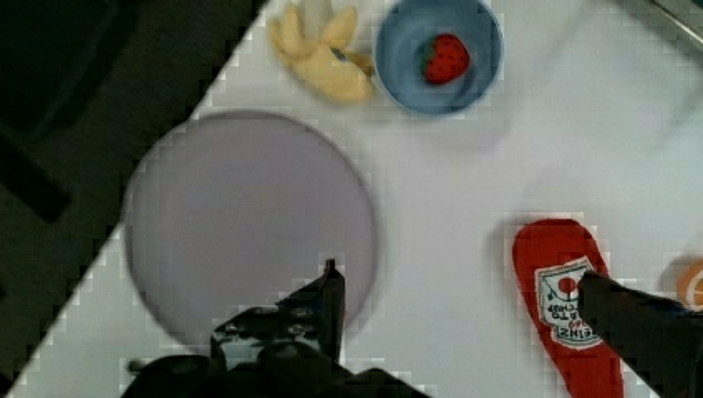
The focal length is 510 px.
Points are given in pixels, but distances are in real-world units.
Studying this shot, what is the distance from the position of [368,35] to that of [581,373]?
35.1cm

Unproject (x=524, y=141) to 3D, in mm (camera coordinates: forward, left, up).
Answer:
(465, -149, 47)

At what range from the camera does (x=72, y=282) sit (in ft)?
3.857

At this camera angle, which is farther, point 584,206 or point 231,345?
point 584,206

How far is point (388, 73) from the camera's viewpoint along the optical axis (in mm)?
446

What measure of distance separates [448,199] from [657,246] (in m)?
0.201

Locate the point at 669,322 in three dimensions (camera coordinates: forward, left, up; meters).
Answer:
(0.126, -0.076, -0.032)

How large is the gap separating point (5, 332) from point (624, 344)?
1378 millimetres

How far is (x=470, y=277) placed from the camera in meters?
0.466

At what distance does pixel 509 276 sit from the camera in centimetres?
46.9

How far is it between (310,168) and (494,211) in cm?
17.1

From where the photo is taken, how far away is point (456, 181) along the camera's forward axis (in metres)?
0.461

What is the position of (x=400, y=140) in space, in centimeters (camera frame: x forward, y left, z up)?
(45.5, -3.6, 4.8)

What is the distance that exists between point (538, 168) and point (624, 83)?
112mm

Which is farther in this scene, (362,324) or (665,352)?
(362,324)

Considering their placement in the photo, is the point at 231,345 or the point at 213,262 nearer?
the point at 231,345

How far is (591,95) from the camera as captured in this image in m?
0.469

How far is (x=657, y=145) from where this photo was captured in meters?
0.475

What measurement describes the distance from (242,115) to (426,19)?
18.1 centimetres

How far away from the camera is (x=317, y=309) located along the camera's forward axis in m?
0.126

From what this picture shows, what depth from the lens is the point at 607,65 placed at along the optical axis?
0.469m
